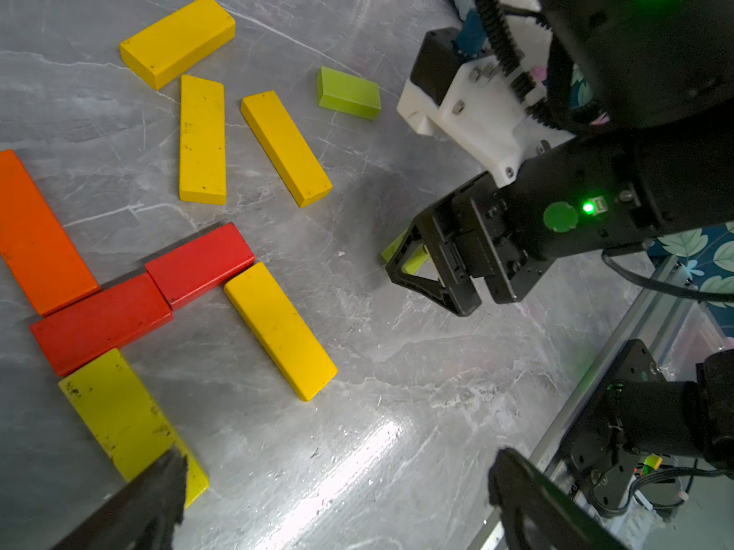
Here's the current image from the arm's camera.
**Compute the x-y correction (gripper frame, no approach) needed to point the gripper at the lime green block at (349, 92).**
right by 3mm, up by 105mm

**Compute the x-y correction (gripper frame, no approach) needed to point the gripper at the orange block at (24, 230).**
left by 175mm, up by 35mm

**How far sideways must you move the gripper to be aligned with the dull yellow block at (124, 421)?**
left by 117mm

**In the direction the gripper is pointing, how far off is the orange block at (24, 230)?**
about 104mm

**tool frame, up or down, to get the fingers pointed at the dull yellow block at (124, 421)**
down

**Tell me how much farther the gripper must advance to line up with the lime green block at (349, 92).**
about 278mm

